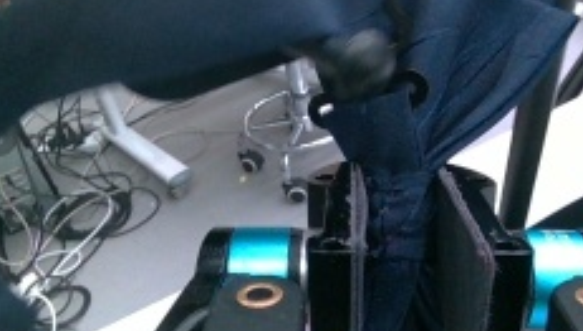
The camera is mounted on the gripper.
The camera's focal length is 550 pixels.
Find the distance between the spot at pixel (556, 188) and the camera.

About 13.3 in

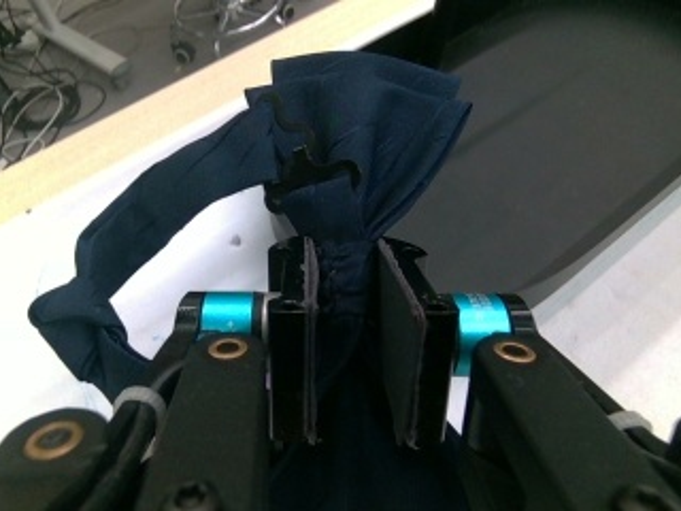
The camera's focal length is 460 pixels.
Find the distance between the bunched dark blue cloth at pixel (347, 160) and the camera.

About 3.5 in

